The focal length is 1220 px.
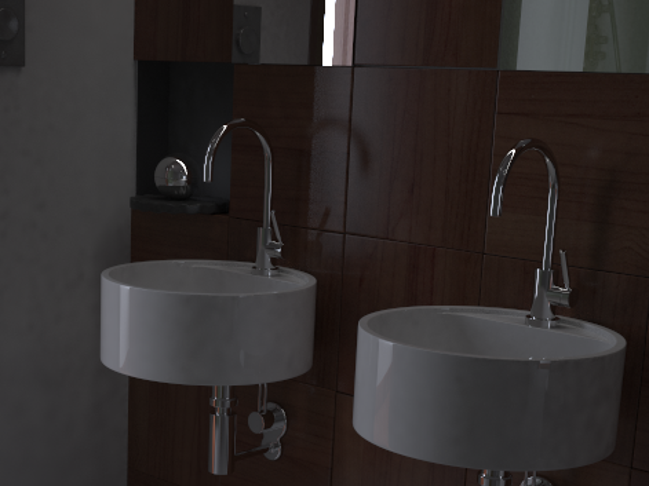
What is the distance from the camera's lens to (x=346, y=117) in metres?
2.37

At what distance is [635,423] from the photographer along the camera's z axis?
203cm

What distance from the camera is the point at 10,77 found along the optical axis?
251cm

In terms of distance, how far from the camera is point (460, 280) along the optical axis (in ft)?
7.32

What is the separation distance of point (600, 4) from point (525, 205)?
1.14ft

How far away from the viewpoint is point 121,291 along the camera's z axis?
2.21 m

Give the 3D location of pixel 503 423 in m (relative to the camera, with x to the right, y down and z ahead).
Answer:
(0.26, 0.26, 1.76)

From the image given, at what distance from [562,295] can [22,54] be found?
1212mm

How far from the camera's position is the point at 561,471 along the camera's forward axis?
6.96ft

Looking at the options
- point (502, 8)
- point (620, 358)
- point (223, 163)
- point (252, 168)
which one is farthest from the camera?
point (223, 163)

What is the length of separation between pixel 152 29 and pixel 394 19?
658 mm

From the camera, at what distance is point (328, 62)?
2.39m

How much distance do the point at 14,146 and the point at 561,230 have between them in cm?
114

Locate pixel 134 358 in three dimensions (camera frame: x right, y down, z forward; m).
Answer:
(-0.35, 0.21, 2.20)

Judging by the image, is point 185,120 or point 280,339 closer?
point 280,339

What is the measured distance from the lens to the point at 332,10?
2374mm

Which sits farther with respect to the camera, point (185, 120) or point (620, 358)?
point (185, 120)

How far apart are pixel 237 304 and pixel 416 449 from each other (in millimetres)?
502

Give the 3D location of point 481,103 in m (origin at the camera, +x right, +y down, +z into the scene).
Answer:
(0.27, -0.24, 2.18)

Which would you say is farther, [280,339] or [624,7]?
[280,339]

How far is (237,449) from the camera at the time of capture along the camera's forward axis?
2627mm

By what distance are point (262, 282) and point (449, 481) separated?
54cm

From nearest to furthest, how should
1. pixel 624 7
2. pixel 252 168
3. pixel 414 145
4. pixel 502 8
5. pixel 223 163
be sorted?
pixel 624 7, pixel 502 8, pixel 414 145, pixel 252 168, pixel 223 163
